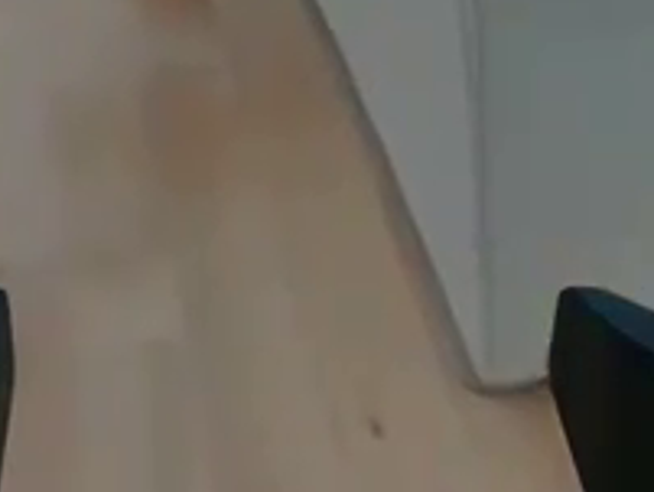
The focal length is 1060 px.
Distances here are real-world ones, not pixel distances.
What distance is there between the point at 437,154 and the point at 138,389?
147 millimetres

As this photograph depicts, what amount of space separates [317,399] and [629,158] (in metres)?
0.139

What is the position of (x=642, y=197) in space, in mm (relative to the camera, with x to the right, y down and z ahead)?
(91, -15, 327)

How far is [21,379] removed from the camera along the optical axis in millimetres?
400

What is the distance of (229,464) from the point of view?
372mm

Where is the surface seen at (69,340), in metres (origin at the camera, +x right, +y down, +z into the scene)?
(-0.102, 0.037, 0.410)

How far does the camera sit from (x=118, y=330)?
1.347 feet

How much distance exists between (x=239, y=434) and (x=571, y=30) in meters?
0.187

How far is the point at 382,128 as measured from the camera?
1.389 feet

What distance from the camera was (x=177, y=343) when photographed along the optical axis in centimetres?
40.4

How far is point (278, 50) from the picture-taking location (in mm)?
497

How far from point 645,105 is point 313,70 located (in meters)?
0.214

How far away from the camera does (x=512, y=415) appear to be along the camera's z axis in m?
0.374

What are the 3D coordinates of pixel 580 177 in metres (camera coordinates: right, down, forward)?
(0.071, -0.020, 0.313)

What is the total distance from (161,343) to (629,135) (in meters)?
0.190

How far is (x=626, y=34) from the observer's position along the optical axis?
0.894ft

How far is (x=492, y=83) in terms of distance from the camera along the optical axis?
0.898ft
